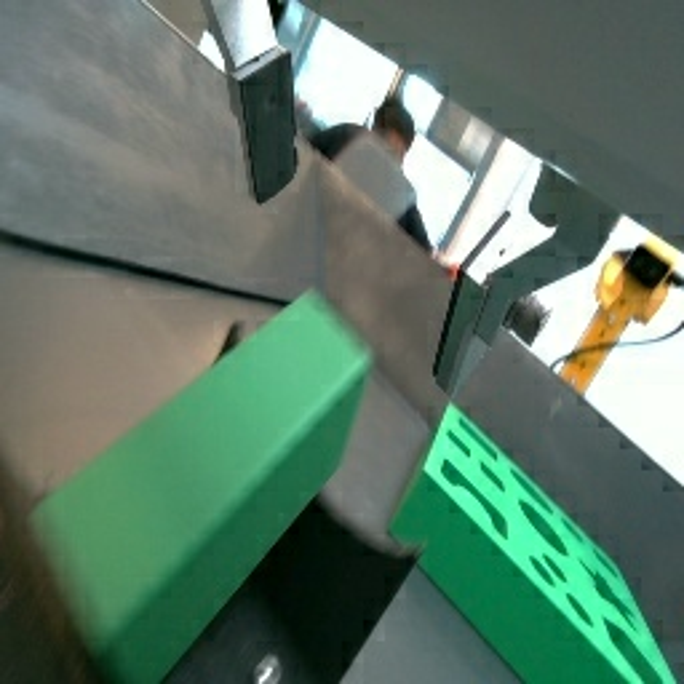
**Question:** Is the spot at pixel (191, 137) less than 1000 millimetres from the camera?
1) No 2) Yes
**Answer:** 2

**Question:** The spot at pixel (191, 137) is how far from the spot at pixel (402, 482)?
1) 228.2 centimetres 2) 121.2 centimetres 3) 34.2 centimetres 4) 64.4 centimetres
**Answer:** 3

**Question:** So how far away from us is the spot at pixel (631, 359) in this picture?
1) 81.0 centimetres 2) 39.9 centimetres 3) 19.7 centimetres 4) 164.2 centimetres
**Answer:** 4

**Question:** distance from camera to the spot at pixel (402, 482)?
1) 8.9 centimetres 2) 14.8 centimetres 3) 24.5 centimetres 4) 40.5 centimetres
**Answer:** 4

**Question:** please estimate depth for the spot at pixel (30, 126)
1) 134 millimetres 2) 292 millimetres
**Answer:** 2

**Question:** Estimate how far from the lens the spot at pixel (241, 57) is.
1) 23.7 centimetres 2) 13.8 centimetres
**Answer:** 2

